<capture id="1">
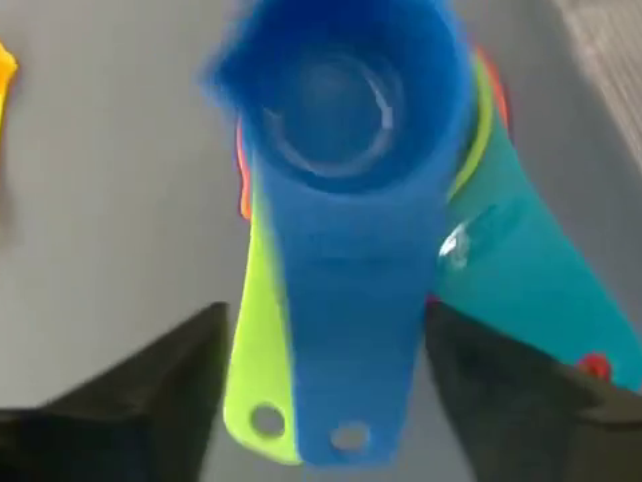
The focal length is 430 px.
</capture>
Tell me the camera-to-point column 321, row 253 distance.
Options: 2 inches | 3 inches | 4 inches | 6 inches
4 inches
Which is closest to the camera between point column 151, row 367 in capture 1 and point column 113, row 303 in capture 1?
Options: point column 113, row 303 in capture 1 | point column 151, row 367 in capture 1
point column 151, row 367 in capture 1
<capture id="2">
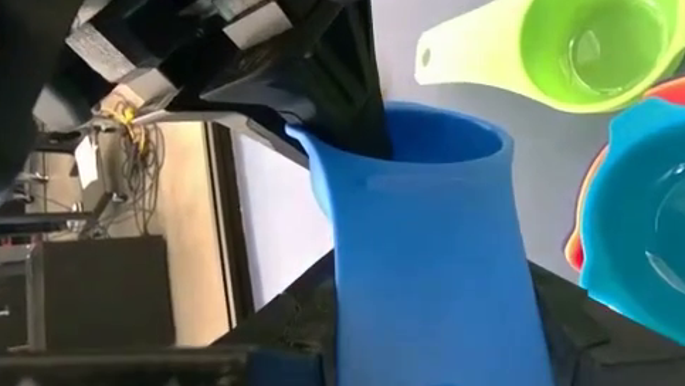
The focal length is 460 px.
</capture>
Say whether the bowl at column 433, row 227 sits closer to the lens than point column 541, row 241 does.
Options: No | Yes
Yes
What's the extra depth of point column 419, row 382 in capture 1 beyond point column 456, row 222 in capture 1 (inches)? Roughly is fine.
2 inches
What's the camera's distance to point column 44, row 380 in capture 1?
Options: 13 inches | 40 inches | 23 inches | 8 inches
8 inches
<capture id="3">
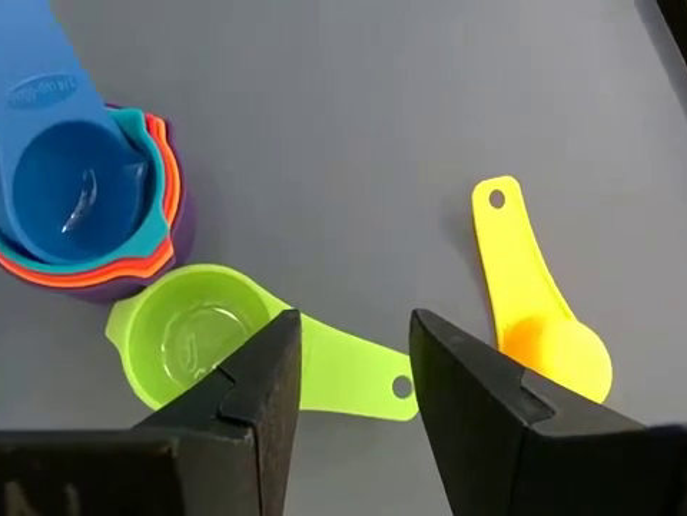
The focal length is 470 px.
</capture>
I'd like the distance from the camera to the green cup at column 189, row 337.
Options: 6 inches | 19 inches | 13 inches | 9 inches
9 inches
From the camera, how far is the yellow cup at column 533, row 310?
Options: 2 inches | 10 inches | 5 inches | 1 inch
10 inches
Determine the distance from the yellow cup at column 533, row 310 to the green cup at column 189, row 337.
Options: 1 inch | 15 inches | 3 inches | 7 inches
7 inches
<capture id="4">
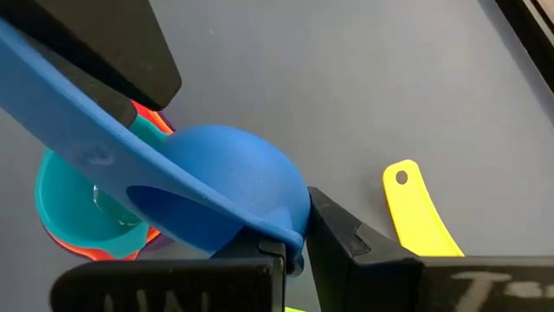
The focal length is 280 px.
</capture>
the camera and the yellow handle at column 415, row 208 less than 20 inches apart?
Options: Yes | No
Yes
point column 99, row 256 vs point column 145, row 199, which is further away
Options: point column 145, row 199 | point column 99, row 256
point column 99, row 256
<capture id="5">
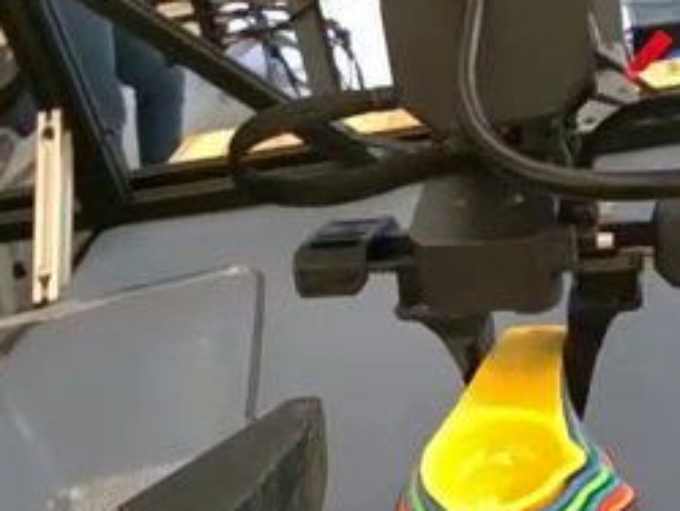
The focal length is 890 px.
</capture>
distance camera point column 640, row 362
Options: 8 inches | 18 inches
18 inches
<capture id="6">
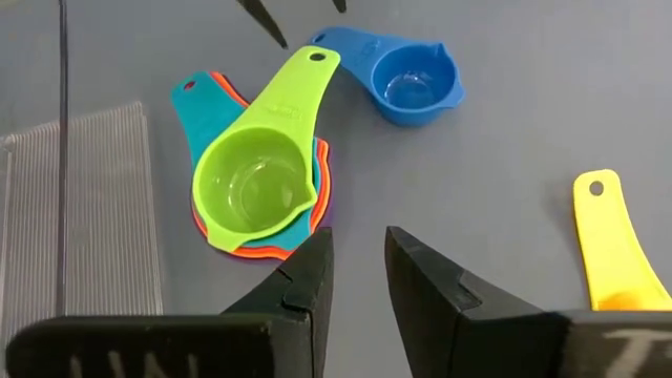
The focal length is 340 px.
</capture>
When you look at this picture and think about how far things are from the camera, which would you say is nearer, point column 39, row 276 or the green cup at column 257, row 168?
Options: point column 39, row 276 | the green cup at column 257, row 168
the green cup at column 257, row 168
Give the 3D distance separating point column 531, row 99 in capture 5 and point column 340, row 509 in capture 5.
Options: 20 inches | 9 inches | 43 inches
9 inches
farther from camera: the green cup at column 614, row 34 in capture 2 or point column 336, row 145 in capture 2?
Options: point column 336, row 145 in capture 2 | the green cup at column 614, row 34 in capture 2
the green cup at column 614, row 34 in capture 2
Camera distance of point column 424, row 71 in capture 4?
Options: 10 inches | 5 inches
10 inches
